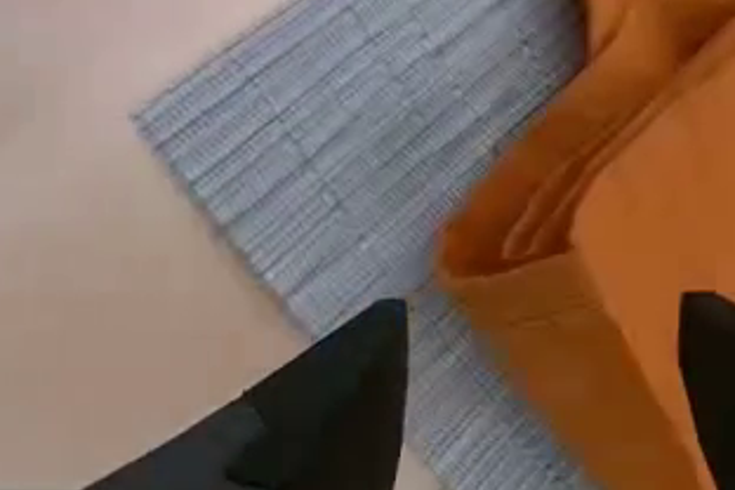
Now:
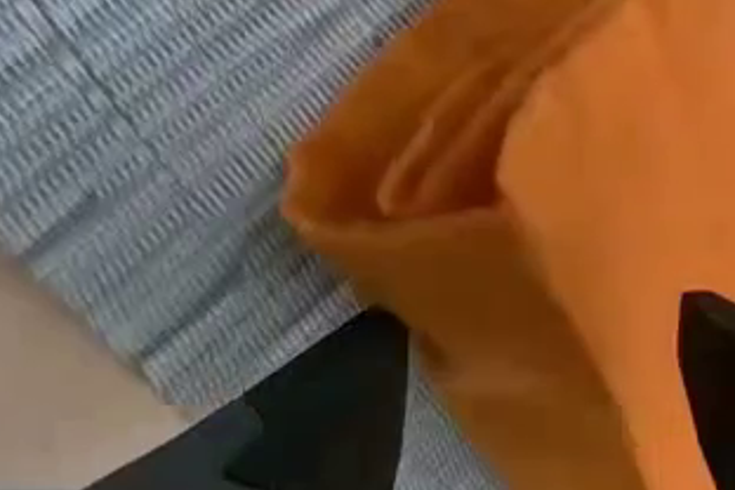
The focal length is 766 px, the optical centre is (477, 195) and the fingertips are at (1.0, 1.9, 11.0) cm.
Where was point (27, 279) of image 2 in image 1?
[286, 311]
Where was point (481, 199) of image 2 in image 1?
[557, 250]
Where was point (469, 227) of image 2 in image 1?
[549, 271]
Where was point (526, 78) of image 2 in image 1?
[595, 168]
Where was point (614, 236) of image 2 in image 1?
[667, 275]
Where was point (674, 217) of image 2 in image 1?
[714, 263]
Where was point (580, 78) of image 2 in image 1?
[629, 166]
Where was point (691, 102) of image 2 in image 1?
[719, 179]
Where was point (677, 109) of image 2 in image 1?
[708, 184]
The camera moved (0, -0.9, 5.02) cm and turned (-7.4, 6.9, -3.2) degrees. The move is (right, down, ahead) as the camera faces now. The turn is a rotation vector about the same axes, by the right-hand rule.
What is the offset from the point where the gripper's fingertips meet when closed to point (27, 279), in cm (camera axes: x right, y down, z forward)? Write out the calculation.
In image 1: (286, 311)
Lens distortion: small
Corrected for the turn = (286, 311) rotated by (7.4, -6.9, 3.2) degrees = (183, 200)
Disparity in x = 183 - 27 = 156 px
Pixels from centre = 183 - 477 = -294 px
Depth = (focal length * move right - pixels from centre * move ahead) / disparity = (766 * 0 - (-294) * 5.02) / 156 = (0 - (-1475.88)) / 156 = 1475.88 / 156 = 9.5 cm
Right of the camera = (x - centre x) * depth / focal length = (27 - 477) * 9.5 / 766 = -5.6 cm
Down from the camera = (y - centre y) * depth / focal length = (279 - 195) * 9.5 / 766 = 1.0 cm
From the fingertips = (right, down, depth) - fingertips = (-5.6, 1.0, 9.5) - (1.0, 1.9, 11.0) = (-6.6, -0.9, -1.5) cm
Between the fingers? no
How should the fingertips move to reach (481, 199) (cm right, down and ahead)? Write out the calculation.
In image 1: (557, 250)
Lens distortion: small
Corrected for the turn = (557, 250) rotated by (7.4, -6.9, 3.2) degrees = (464, 153)
Disparity in y = 153 - 199 = -46 px
Pixels from centre = 153 - 195 = -42 px
Depth = (focal length * move down - pixels from centre * move ahead) / disparity = (766 * (-0.9) - (-42) * 5.02) / (-46) = (-689.4 - (-210.84)) / (-46) = -478.56 / (-46) = 10.4 cm
Right of the camera = (x - centre x) * depth / focal length = (481 - 477) * 10.4 / 766 = 0.1 cm
Down from the camera = (y - centre y) * depth / focal length = (199 - 195) * 10.4 / 766 = 0.1 cm
From the fingertips = (right, down, depth) - fingertips = (0.1, 0.1, 10.4) - (1.0, 1.9, 11.0) = (-0.9, -1.8, -0.6) cm
Between the fingers? no
